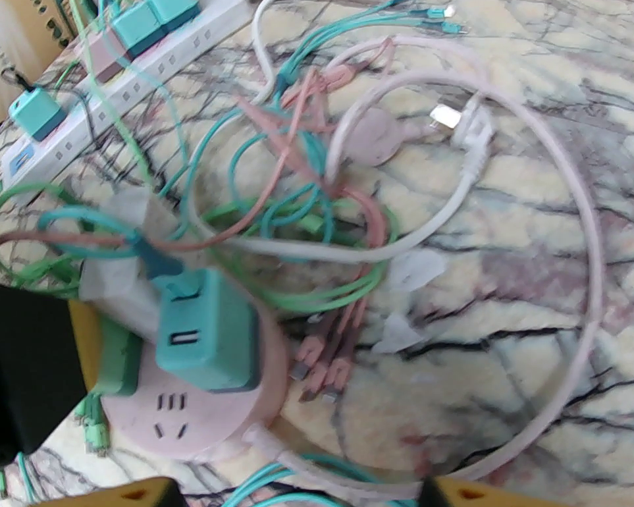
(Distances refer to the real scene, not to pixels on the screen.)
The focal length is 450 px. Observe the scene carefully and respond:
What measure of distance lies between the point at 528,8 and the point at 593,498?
37.4 centimetres

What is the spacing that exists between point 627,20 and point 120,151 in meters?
0.48

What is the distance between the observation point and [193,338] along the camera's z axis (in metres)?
0.16

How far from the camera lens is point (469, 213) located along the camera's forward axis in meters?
0.23

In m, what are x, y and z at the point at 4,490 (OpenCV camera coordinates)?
(-0.222, 0.172, 0.215)

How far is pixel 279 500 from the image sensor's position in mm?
181

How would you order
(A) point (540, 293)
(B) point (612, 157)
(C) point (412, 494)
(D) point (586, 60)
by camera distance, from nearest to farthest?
1. (C) point (412, 494)
2. (A) point (540, 293)
3. (B) point (612, 157)
4. (D) point (586, 60)

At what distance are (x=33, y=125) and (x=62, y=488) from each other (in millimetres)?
309

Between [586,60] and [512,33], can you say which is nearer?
[586,60]

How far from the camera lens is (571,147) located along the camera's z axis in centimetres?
23.5

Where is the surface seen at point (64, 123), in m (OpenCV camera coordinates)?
(-0.235, -0.121, 0.349)

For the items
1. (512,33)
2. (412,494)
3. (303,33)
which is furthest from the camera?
(303,33)

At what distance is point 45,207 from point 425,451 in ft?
1.19

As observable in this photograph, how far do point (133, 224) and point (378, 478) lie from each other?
0.15 meters

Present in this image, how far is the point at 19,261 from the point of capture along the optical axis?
32.0 cm

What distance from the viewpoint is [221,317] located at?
0.534ft

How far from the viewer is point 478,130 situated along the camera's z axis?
0.762 feet

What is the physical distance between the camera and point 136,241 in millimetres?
152

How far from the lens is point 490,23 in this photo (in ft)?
1.02

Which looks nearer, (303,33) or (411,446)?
(411,446)

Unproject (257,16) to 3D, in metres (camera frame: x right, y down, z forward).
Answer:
(-0.051, -0.209, 0.346)

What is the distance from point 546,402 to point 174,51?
1.305 feet

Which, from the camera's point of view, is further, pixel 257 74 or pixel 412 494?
pixel 257 74
